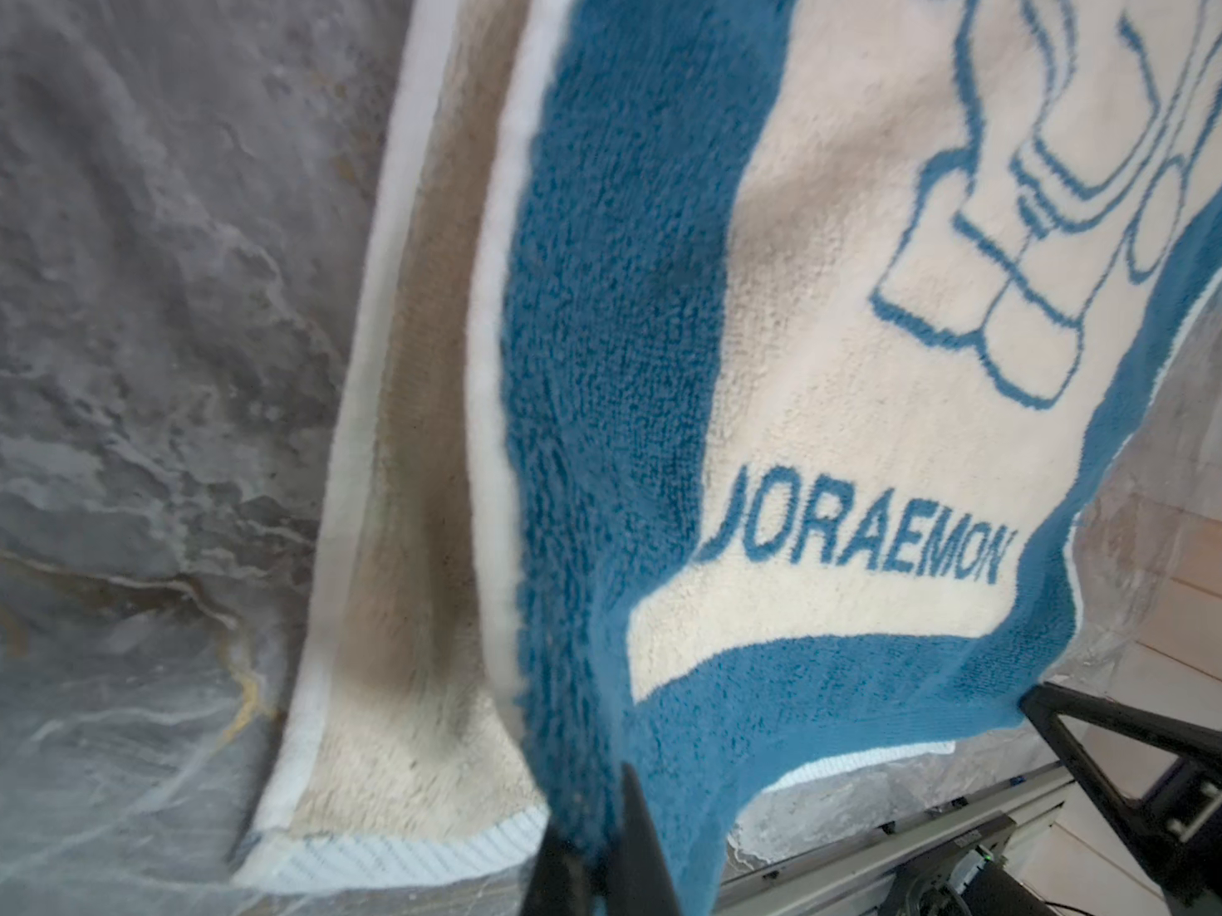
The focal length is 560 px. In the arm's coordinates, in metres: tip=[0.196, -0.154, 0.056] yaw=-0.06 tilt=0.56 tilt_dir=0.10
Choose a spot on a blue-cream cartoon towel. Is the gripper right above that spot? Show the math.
Blue-cream cartoon towel: pixel (877, 206)
Going straight down, the gripper lands at: (497, 659)
Gap right in the picture ~ 0.090 m
Gap up in the picture ~ 0.090 m
Picture right, in the arm's axes = (cos(yaw), sin(yaw)) = (cos(-0.06), sin(-0.06)) = (0.998, -0.060)
Picture up, in the arm's axes = (-sin(yaw), cos(yaw)) = (0.060, 0.998)
Move = gap right * picture right + gap up * picture up = 0.090 * (0.998, -0.060) + 0.090 * (0.060, 0.998) = (0.095, 0.084) m
New position = tip + move = (0.196, -0.154) + (0.095, 0.084) = (0.291, -0.070) m
Length of the move = sqrt(0.095**2 + 0.084**2) = 0.127 m
Lined up (within 0.02 m)? 0.127 >= 0.02, so no
